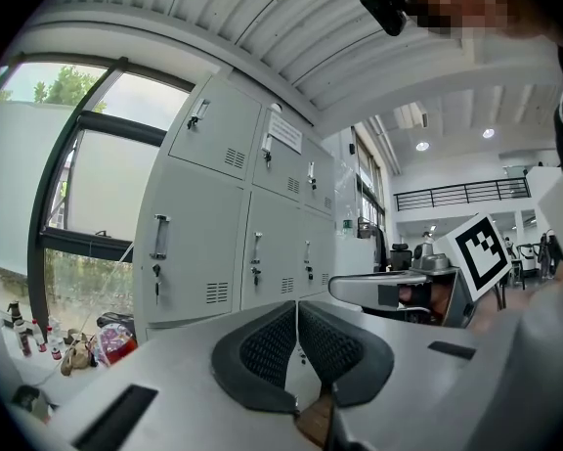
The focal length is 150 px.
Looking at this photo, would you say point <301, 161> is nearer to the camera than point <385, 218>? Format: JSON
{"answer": true}
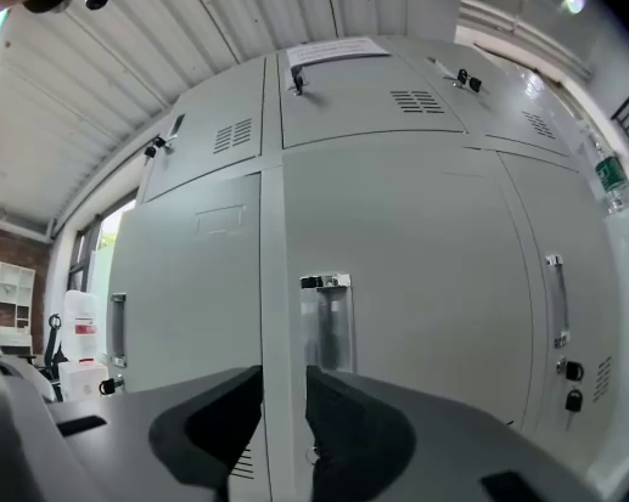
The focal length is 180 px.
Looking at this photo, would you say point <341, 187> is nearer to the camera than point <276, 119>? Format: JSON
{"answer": true}
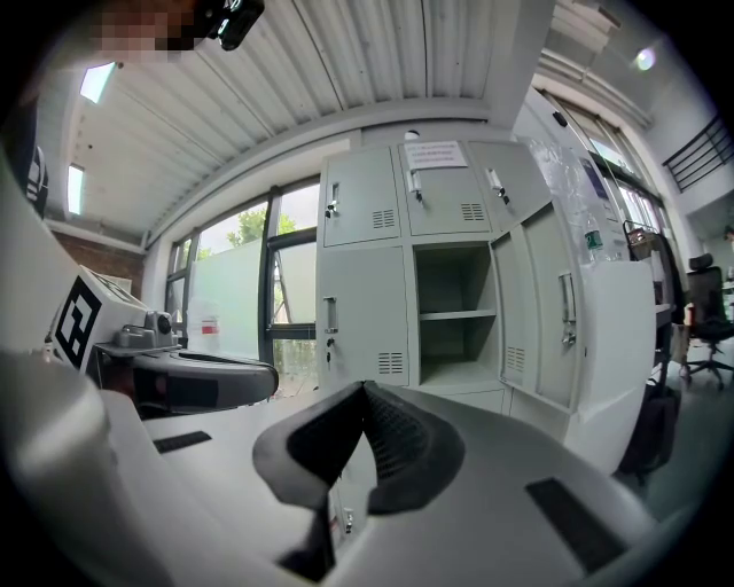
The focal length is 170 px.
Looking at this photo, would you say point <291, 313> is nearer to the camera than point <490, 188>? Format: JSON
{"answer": false}
